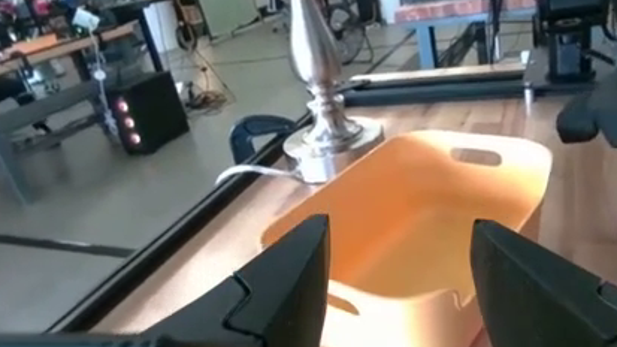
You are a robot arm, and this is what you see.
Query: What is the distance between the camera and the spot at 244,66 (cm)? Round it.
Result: Depth: 468cm.
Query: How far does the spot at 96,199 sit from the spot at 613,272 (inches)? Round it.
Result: My estimate is 119in.
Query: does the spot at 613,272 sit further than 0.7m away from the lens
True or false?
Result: false
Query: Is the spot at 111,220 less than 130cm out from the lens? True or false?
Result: false
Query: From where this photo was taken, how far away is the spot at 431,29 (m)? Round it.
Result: Maybe 1.53m.
